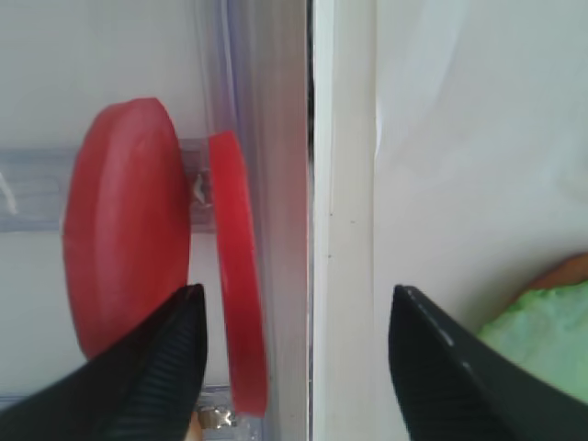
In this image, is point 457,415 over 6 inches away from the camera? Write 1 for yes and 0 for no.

0

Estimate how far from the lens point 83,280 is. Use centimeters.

9.4

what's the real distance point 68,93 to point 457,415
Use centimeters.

15.6

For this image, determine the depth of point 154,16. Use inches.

6.0

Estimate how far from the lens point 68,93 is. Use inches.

6.4

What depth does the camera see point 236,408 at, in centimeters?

11.7

